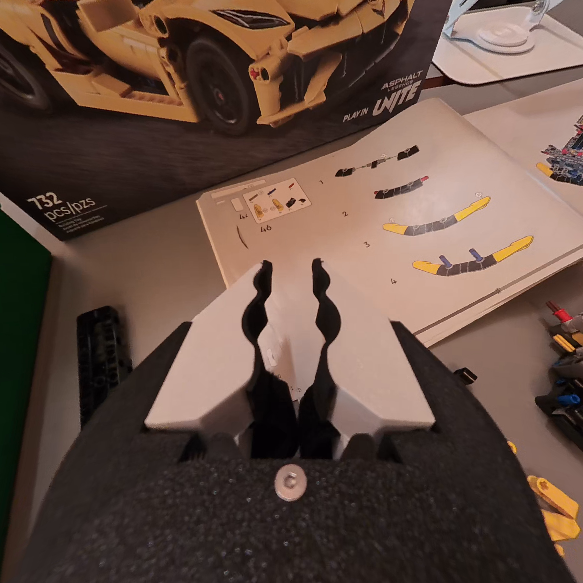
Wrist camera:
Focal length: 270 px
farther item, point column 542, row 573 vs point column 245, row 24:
Point column 245, row 24.
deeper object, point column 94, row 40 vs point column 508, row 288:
Point column 508, row 288.
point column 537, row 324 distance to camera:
193mm.
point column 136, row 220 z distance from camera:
244mm.
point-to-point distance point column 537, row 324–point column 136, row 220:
335mm.
